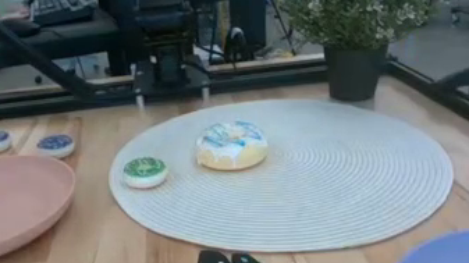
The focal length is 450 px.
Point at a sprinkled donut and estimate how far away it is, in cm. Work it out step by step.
Pixel: (230, 146)
Opposite edges: (196, 146), (267, 146)
Apparent size = 267 - 196 = 71 px
True size: about 8.1 cm
Distance = focal length * true size / apparent size = 450 * 8.1 / 71 = 51.3 cm
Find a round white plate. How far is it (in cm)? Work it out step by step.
Pixel: (338, 180)
Opposite edges: (109, 176), (452, 176)
Apparent size = 452 - 109 = 343 px
True size: about 36.0 cm
Distance = focal length * true size / apparent size = 450 * 36.0 / 343 = 47.2 cm
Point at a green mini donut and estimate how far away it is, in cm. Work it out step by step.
Pixel: (145, 170)
Opposite edges: (123, 172), (167, 172)
Apparent size = 167 - 123 = 44 px
True size: about 5.0 cm
Distance = focal length * true size / apparent size = 450 * 5.0 / 44 = 51.1 cm
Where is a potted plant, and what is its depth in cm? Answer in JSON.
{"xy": [362, 2], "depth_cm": 56.5}
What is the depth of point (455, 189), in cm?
42.7
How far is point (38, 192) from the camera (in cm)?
49.2
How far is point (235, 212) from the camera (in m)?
0.429
